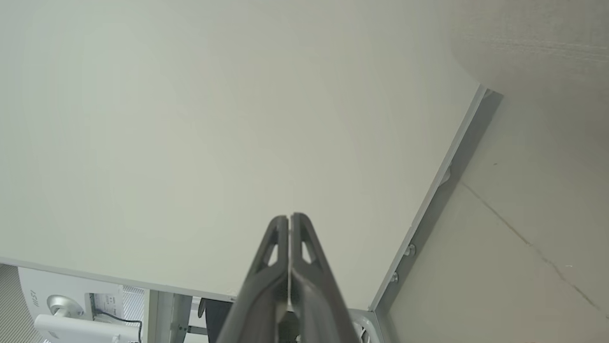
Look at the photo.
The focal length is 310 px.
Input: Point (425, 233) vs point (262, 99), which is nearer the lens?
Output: point (262, 99)
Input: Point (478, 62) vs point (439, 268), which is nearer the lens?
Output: point (478, 62)
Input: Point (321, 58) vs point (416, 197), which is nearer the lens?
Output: point (321, 58)
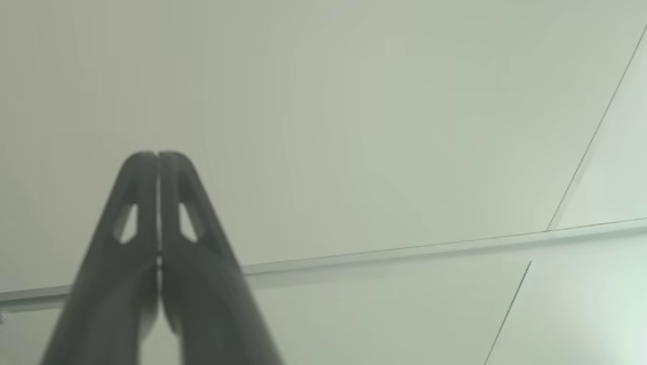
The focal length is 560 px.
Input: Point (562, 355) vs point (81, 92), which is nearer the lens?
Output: point (81, 92)
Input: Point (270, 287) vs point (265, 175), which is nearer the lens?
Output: point (265, 175)
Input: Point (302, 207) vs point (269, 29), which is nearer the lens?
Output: point (269, 29)
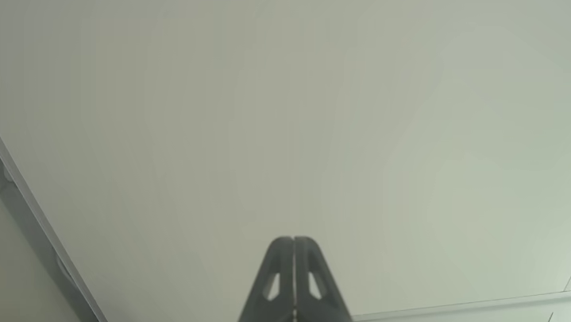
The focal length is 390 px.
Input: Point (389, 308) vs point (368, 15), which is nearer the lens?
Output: point (368, 15)
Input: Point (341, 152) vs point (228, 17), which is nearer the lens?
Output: point (228, 17)
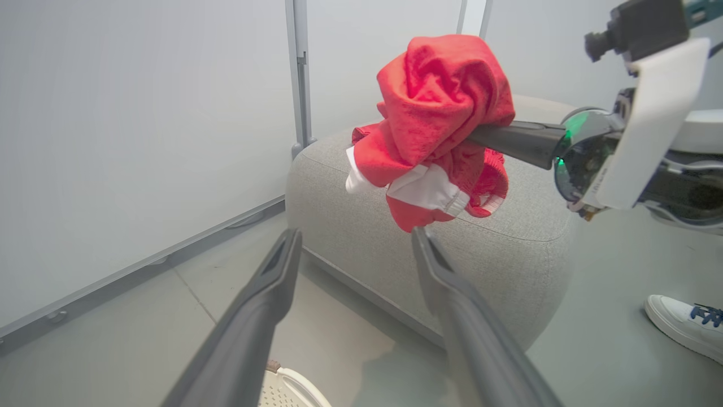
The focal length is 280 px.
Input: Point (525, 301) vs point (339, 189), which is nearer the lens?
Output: point (525, 301)
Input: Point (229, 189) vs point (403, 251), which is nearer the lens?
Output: point (403, 251)
